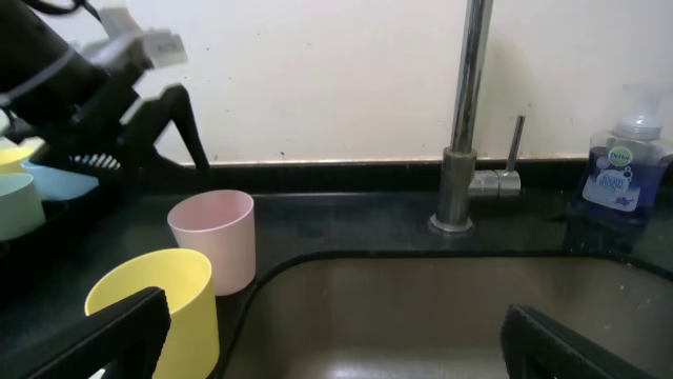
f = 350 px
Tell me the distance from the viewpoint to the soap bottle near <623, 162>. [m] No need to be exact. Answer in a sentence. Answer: Seen from the camera, the soap bottle near <623, 162> lies at a depth of 0.40 m.
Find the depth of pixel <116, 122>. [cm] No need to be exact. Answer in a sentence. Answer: From the viewpoint of this photo, pixel <116, 122> is 24 cm away.
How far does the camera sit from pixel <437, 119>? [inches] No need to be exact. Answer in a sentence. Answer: Seen from the camera, pixel <437, 119> lies at a depth of 18 in.
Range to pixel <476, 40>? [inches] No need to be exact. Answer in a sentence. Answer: Measured from the camera, pixel <476, 40> is 13 in away.
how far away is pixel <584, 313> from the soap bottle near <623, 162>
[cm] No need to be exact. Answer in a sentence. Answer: A string stretched from the soap bottle near <623, 162> to pixel <584, 313> would measure 18 cm.
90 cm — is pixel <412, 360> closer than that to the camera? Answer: Yes
